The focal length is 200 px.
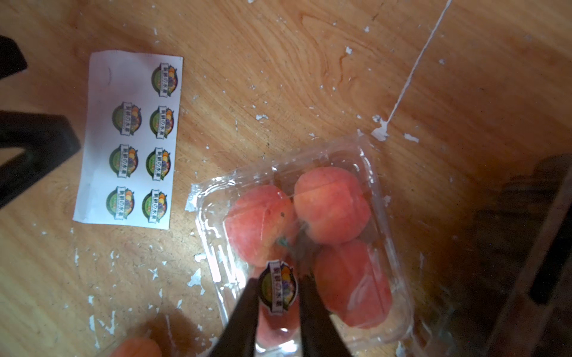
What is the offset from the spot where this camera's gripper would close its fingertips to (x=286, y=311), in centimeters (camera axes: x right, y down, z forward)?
(0.2, 1.2, 0.3)

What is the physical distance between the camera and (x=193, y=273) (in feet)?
0.476

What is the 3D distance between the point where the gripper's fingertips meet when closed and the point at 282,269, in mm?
8

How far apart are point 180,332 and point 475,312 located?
7.07 inches

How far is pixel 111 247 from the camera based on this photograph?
15.0 cm

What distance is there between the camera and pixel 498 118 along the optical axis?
0.134 metres

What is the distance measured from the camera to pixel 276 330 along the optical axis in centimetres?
9.9

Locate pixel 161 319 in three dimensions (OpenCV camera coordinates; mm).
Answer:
(-86, 99, 146)

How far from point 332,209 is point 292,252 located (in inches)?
1.16

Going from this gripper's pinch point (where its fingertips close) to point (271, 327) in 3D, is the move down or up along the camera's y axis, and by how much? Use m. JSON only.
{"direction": "down", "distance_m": 0.020}

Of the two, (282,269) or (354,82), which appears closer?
(282,269)

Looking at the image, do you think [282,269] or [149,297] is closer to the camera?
[282,269]

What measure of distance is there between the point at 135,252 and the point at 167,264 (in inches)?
1.03

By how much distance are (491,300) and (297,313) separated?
91mm

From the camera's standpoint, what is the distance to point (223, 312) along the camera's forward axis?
0.143m

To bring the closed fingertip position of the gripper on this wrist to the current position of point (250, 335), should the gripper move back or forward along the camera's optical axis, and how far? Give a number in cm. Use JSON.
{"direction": "back", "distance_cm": 2.3}

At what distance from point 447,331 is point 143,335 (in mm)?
198

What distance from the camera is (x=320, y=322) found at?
67mm

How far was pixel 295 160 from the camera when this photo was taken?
141 millimetres

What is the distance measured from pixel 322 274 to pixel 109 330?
0.545 feet

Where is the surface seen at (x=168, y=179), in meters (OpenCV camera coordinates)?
(-0.082, 0.004, 0.148)

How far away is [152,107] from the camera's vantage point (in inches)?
5.89

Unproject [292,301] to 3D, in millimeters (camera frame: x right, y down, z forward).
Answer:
(6, 58, 98)

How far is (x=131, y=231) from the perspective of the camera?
0.149 metres
